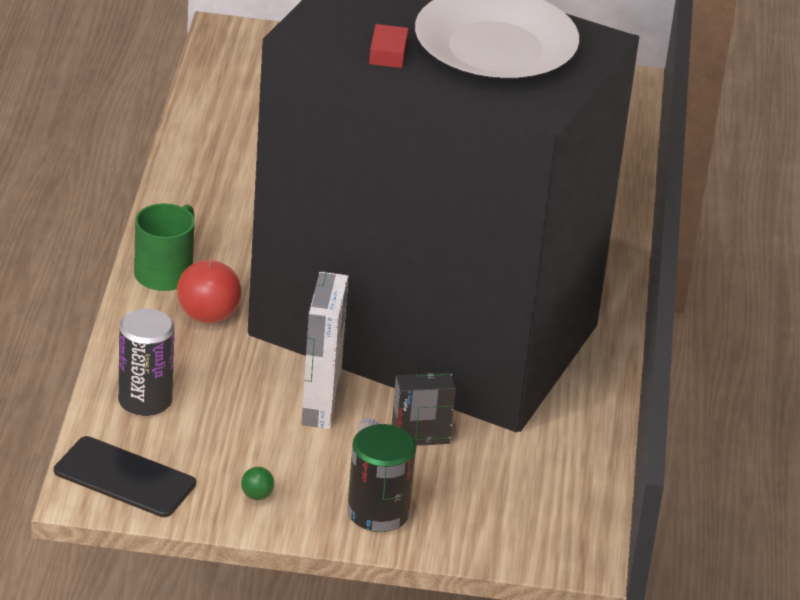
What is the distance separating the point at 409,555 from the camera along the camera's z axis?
335.2 cm

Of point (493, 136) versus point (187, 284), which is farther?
point (187, 284)

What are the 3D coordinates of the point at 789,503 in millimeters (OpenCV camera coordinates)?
(637, 333, 4728)

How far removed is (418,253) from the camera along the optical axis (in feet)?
11.333

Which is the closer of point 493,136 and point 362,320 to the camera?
point 493,136

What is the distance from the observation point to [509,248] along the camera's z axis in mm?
3388

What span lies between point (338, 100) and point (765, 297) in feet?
6.363

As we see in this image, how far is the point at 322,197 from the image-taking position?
347.4cm

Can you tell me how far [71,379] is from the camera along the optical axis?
15.897 feet

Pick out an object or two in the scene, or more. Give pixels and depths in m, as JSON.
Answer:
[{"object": "can", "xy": [146, 362], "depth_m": 3.456}, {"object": "plate", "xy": [497, 36], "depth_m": 3.421}]

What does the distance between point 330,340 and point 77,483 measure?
1.125 ft

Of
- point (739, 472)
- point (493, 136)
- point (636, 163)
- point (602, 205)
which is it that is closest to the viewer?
point (493, 136)

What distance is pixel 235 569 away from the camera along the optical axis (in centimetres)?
450.9

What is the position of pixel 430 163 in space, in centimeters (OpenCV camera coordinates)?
(3.6, -15.9, 337.2)

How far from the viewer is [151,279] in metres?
3.704

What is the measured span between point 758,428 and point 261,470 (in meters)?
1.670

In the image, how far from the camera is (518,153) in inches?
130.19

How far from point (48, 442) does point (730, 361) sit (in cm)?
119.1
